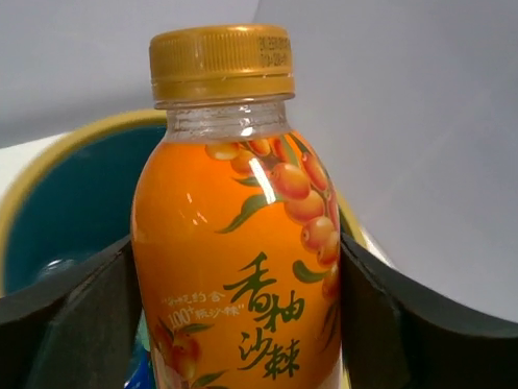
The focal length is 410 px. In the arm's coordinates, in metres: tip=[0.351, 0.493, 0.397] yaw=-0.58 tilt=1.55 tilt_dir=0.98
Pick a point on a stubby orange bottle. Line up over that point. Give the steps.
Stubby orange bottle: at (235, 210)
Going straight down, the gripper lands at: (240, 241)
Offset right in the picture ≈ -0.012 m
Offset up in the picture ≈ -0.018 m (measured in the arm's xy plane; from this camera angle, the point appears above the landing spot)
Picture right, in the arm's axes = (cos(yaw), sin(yaw)) = (cos(-0.58), sin(-0.58)) = (0.836, -0.548)
Picture up, in the arm's axes = (-sin(yaw), cos(yaw)) = (0.548, 0.836)
Move = offset right · picture right + offset up · picture up = -0.012 · (0.836, -0.548) + (-0.018) · (0.548, 0.836) = (-0.020, -0.008) m
Target = tip + move = (0.351, 0.493) + (-0.020, -0.008) = (0.331, 0.485) m
Length of the move = √((-0.020)² + (-0.008)²) = 0.022 m
Lined up already (within 0.02 m)? 0.022 ≥ 0.02, so no
